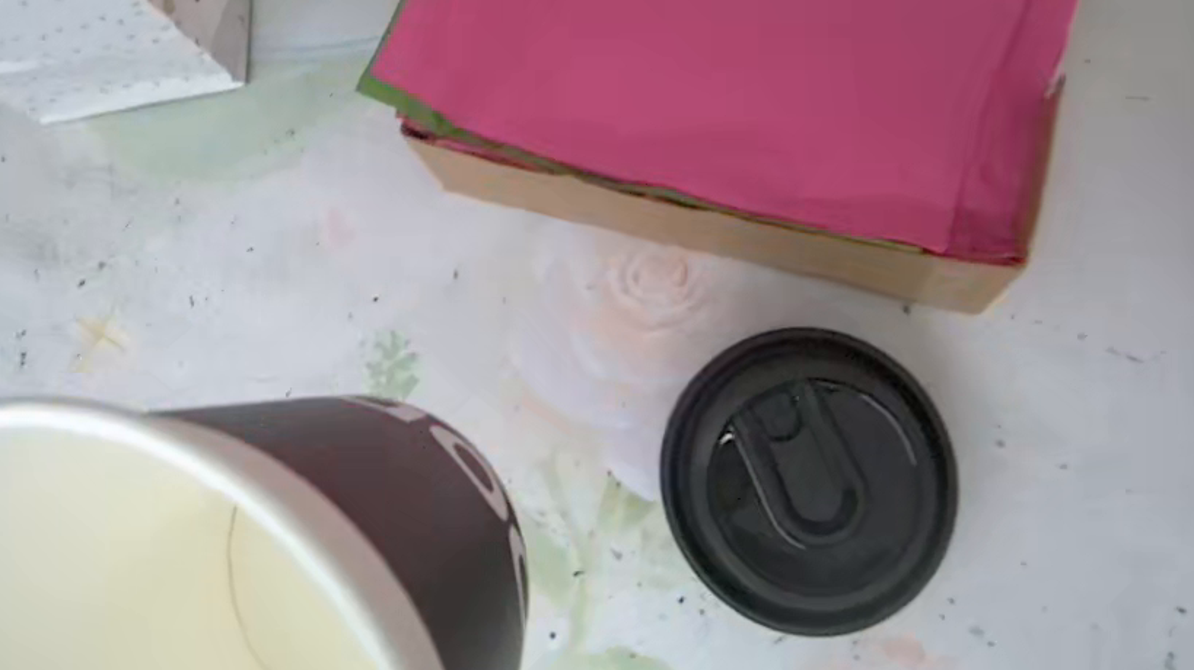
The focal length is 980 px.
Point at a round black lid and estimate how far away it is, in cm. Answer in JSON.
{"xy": [804, 443], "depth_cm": 31.1}
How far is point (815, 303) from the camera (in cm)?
36.1
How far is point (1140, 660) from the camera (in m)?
0.31
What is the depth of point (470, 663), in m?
0.11
